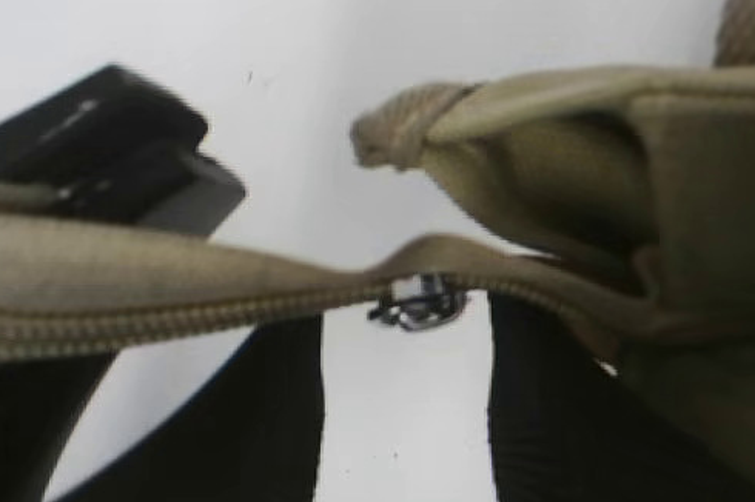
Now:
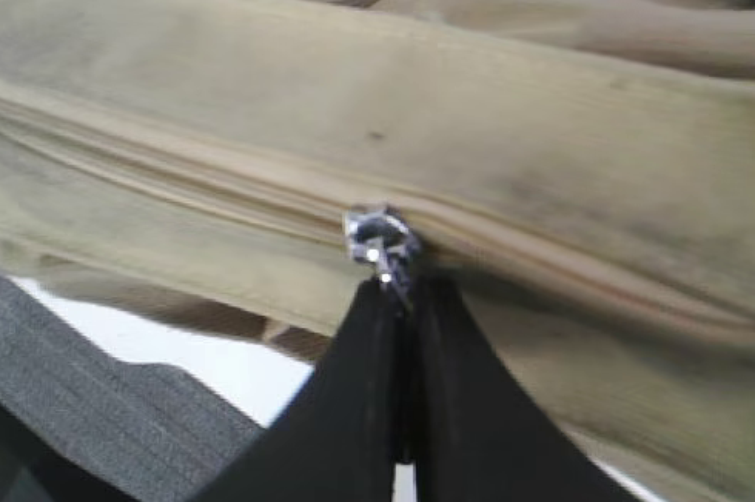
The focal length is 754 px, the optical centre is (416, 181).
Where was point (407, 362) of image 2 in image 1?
on the gripper
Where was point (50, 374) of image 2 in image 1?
out of view
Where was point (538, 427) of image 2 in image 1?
on the gripper
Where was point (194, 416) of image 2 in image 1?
out of view
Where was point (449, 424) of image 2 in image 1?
on the gripper
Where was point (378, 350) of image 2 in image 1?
on the gripper
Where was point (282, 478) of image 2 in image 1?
on the gripper
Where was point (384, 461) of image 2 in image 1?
on the gripper
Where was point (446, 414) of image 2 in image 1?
on the gripper
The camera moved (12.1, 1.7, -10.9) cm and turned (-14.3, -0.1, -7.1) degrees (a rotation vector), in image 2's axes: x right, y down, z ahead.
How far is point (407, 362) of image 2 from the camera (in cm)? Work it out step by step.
Match in image 1: it moves with the camera, so can't triangulate
Estimated depth: about 10.5 cm
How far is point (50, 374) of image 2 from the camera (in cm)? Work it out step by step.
Match in image 1: out of view, so can't triangulate
Estimated depth: about 143.8 cm
